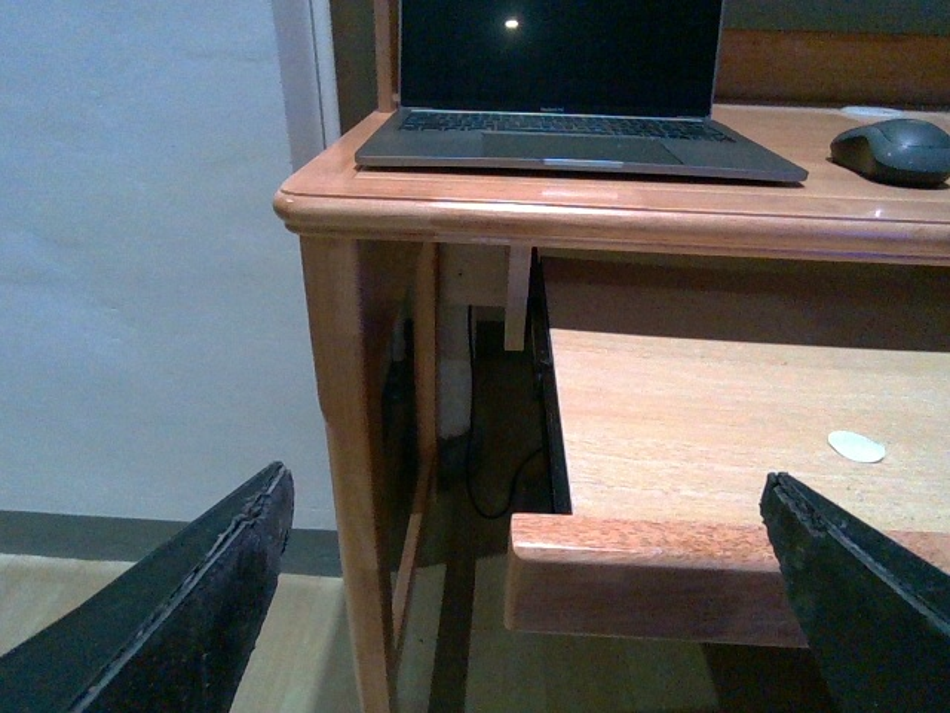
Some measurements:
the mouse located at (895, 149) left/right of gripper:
Right.
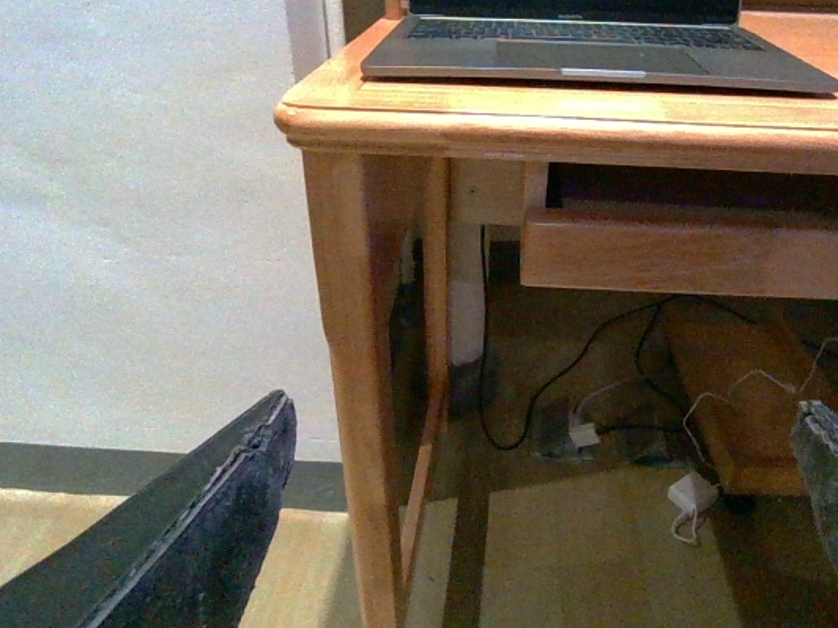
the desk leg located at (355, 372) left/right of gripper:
Left.
